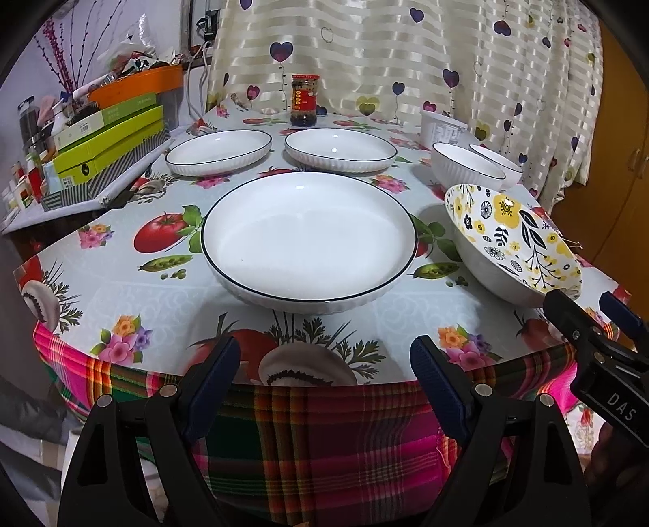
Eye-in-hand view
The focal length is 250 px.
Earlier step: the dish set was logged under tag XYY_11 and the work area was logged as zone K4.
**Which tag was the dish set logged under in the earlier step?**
The dish set was logged under tag XYY_11.

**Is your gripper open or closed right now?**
Your gripper is open.

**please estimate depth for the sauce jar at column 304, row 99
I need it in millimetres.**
484 mm

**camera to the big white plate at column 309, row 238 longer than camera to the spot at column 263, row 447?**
yes

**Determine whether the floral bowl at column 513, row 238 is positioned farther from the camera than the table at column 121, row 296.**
yes

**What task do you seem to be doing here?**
Arranging dishes on a table

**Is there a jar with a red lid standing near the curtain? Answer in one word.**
Yes

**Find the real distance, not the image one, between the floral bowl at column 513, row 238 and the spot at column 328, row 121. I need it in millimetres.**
555 mm

